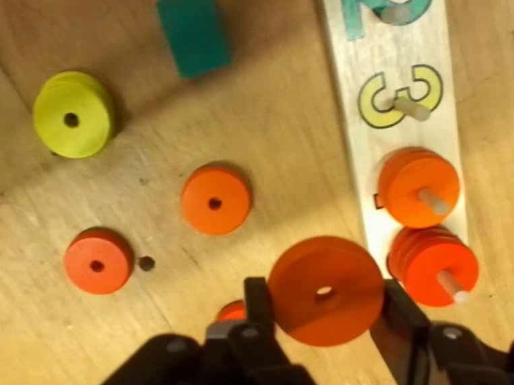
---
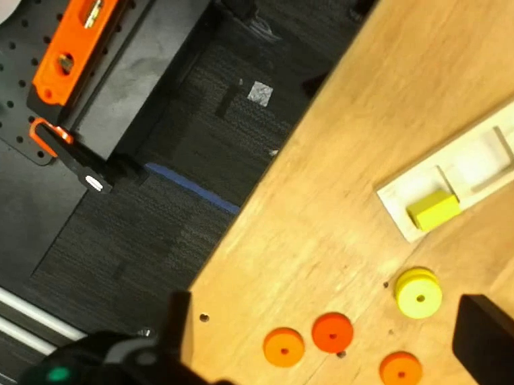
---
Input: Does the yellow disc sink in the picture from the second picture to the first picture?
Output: No
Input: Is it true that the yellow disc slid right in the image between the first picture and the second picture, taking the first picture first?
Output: Yes
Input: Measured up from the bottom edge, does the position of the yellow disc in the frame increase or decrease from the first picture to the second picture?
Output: Decrease
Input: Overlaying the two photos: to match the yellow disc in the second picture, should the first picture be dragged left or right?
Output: Right
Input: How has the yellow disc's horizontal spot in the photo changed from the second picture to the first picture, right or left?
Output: Left
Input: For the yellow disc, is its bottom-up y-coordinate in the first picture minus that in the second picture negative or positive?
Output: Positive
